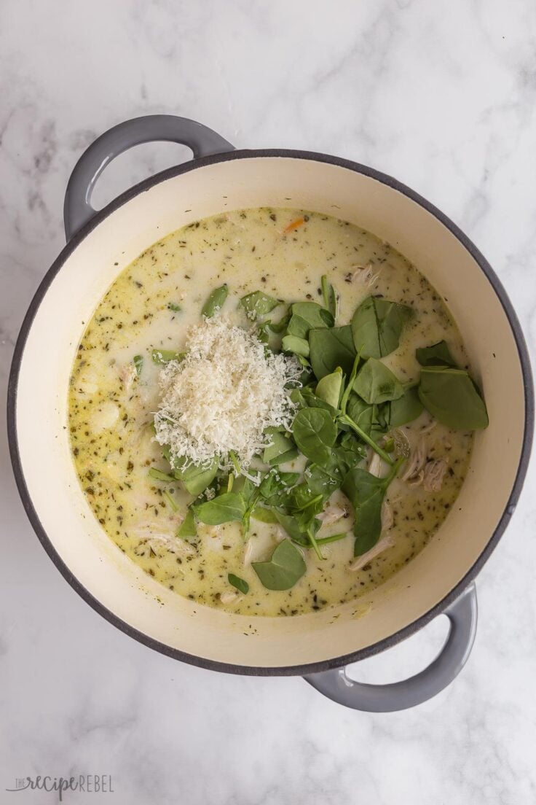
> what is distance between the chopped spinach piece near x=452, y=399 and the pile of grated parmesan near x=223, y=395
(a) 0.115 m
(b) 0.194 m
a
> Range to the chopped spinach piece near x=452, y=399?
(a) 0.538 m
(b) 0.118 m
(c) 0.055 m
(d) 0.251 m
a
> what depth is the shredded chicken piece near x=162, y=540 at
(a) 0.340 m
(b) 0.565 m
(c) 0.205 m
b
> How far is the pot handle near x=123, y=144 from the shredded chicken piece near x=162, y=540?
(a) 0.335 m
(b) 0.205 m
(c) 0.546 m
b
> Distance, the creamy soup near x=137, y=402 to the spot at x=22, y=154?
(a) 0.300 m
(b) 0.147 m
b
